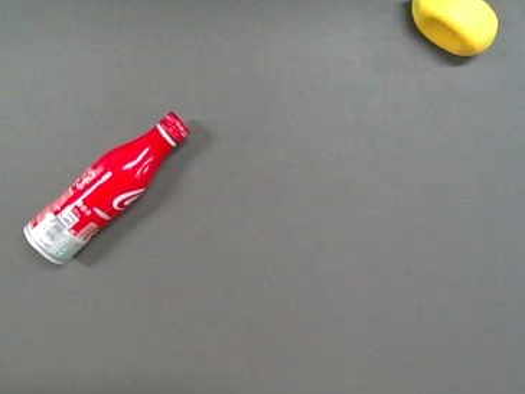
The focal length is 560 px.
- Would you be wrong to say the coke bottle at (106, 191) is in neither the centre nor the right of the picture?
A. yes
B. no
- B.
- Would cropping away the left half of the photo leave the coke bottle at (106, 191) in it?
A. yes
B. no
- B.
